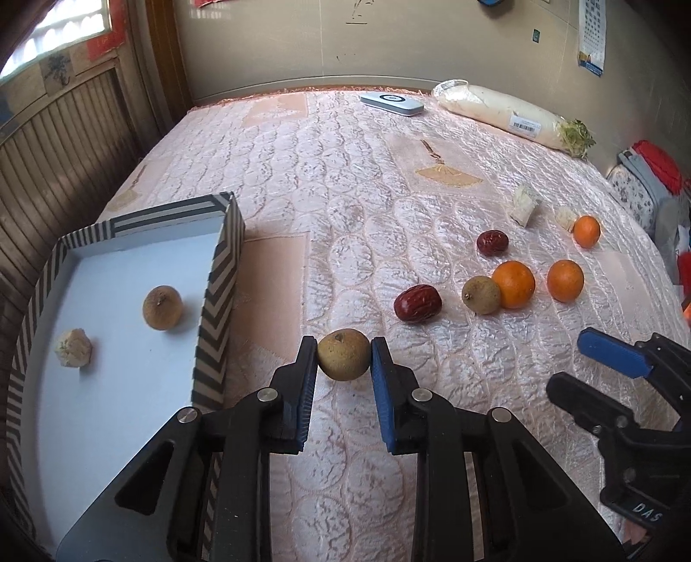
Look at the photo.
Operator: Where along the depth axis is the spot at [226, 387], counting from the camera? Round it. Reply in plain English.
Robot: Its depth is about 13 centimetres.
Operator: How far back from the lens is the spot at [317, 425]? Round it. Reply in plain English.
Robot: Its depth is about 12 centimetres.
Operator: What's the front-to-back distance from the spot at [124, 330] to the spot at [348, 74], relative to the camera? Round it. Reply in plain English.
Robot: Around 40 centimetres deeper.
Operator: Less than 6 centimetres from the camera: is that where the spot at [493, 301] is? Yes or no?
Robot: No.
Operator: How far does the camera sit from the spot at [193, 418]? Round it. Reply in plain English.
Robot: It's roughly 6 centimetres from the lens.
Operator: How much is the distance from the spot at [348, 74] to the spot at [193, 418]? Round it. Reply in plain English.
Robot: They're about 76 centimetres apart.
